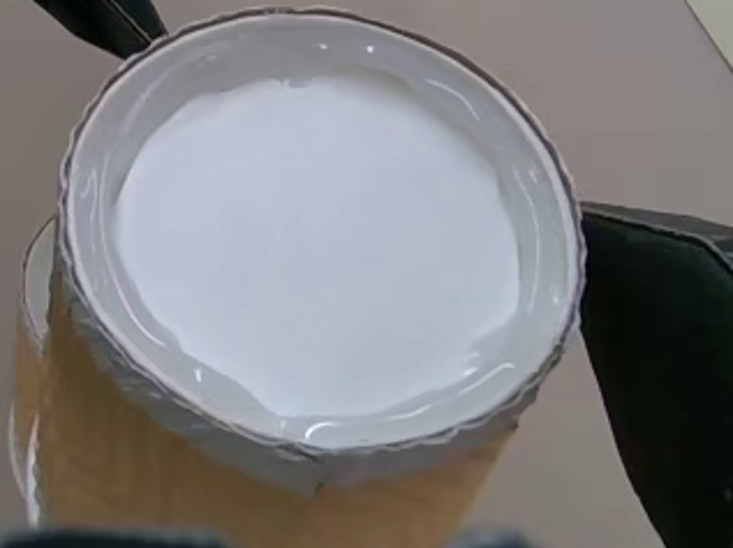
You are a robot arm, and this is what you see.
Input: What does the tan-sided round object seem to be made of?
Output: paper or cardboard
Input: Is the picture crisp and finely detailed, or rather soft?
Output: rather soft and slightly blurry
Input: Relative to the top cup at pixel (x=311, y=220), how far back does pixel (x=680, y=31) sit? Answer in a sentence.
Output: The distance from the camera to pixel (x=680, y=31) exceeds that to the top cup at pixel (x=311, y=220) by 27.4 cm.
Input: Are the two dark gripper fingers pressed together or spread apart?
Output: spread apart
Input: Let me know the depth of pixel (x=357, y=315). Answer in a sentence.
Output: The camera's distance to pixel (x=357, y=315) comes out to 8.6 cm.
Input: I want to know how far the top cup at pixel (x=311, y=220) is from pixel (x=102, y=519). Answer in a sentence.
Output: As the crow flies, the top cup at pixel (x=311, y=220) to pixel (x=102, y=519) is 4.2 cm.
